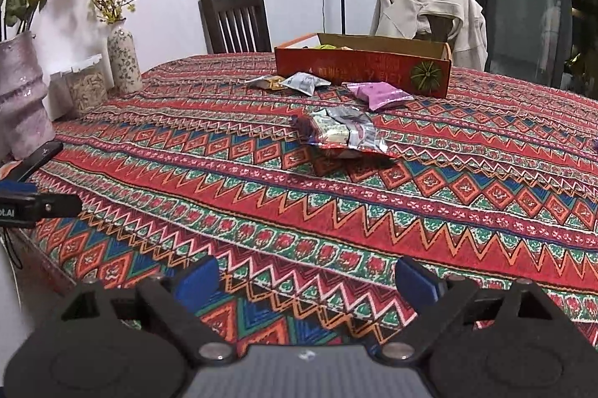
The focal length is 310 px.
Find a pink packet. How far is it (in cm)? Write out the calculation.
Pixel: (380, 95)
Opposite edges: (355, 97), (412, 95)
Size in pixels = √((412 − 355)² + (97 − 95)²) = 57 px
Real size ≈ 8.8 cm
Distance = focal length × real size ÷ size in pixels = 310 × 8.8 ÷ 57 = 47.9 cm
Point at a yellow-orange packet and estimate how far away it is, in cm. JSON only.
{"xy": [268, 82], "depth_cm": 53.9}
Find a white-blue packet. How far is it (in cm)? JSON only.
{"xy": [305, 82], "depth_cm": 50.8}
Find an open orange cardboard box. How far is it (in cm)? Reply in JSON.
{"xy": [362, 70], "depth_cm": 51.7}
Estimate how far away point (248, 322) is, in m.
0.176
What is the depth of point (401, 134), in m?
0.375
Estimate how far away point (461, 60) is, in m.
1.184
